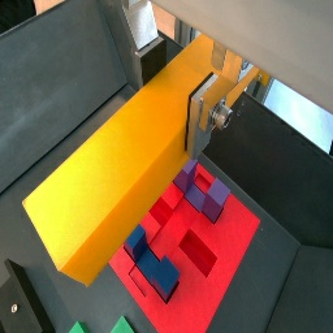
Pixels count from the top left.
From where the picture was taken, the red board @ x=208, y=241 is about 365mm away.
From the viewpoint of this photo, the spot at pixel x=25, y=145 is 477mm away.
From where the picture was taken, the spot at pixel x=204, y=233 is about 371mm away.
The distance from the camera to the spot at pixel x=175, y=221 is 391mm.
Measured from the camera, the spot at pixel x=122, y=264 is 347mm away.
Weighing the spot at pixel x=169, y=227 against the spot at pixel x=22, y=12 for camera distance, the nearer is the spot at pixel x=169, y=227.
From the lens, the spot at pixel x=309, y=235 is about 396mm away.
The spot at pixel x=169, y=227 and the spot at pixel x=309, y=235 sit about 275mm from each other.
